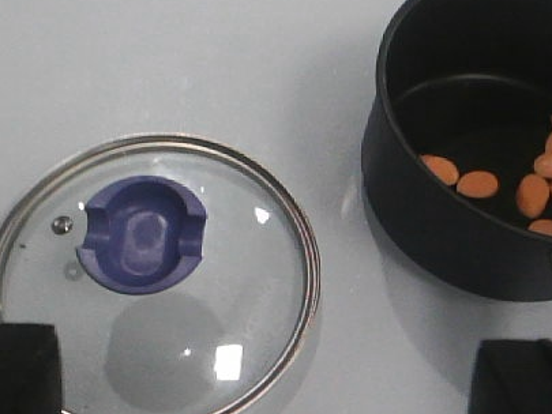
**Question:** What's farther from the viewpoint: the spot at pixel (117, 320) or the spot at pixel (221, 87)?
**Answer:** The spot at pixel (221, 87)

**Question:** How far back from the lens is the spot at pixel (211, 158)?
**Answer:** Around 38.8 centimeters

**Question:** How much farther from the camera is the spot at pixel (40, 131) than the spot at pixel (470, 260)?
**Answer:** Around 7.7 centimeters

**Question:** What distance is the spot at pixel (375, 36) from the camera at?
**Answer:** Around 44.7 centimeters

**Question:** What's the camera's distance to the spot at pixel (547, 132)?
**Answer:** Around 40.9 centimeters

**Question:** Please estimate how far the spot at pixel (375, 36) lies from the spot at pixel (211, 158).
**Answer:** Around 14.6 centimeters

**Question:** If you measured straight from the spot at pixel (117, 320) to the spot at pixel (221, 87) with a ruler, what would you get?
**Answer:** Around 16.1 centimeters

